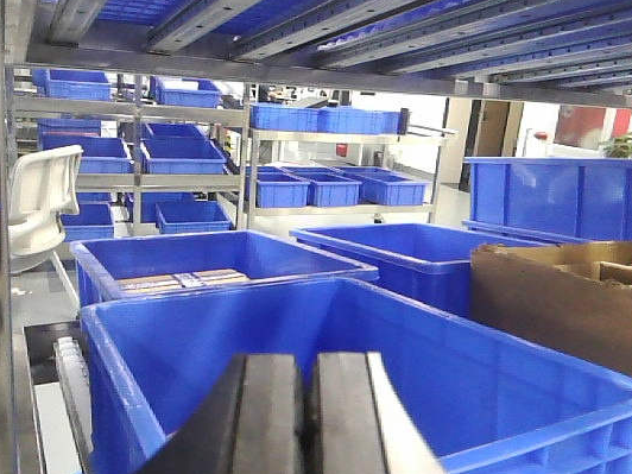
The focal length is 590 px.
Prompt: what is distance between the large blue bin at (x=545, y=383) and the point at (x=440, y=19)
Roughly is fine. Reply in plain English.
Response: My estimate is 525 millimetres.

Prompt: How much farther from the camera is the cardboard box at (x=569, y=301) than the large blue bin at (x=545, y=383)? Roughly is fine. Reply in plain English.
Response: Around 215 millimetres deeper.

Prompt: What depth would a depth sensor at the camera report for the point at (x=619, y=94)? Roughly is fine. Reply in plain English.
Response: That's 1436 millimetres.

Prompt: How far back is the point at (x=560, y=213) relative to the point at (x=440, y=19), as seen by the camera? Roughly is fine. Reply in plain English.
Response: About 454 millimetres further away.

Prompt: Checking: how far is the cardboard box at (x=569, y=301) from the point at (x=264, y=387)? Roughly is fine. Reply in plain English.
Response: Somewhere around 664 millimetres.

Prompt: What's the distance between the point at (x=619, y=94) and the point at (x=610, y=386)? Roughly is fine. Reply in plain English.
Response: Looks like 1212 millimetres.

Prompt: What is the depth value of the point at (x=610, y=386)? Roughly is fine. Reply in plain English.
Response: Approximately 433 millimetres.

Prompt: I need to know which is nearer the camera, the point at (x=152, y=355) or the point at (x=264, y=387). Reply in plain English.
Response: The point at (x=264, y=387).

